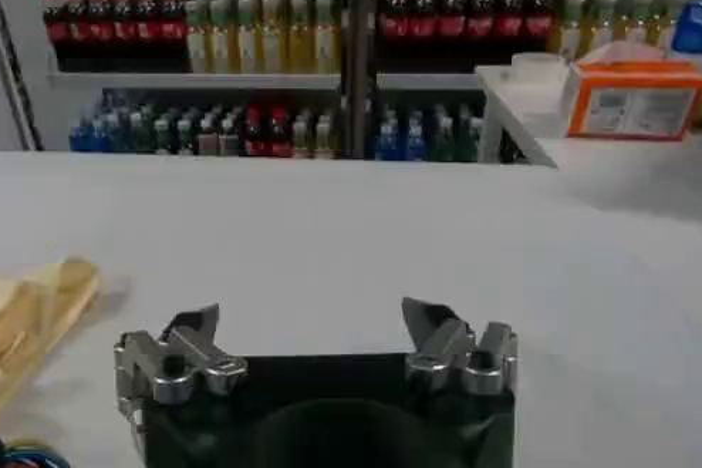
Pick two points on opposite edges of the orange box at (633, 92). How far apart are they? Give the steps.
Actual size ≈ 10.5 cm
Opposite edges: (633, 61), (633, 138)
Size in pixels = 138 - 61 = 77 px
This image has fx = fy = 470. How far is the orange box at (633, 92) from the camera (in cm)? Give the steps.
Depth = focal length × actual size / size in pixels = 470 × 10.5 / 77 = 64.1 cm
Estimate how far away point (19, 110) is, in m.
2.193
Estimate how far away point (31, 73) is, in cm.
204.2
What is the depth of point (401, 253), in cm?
42.5
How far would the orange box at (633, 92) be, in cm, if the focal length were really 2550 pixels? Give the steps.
Depth = focal length × actual size / size in pixels = 2550 × 10.5 / 77 = 347.7 cm
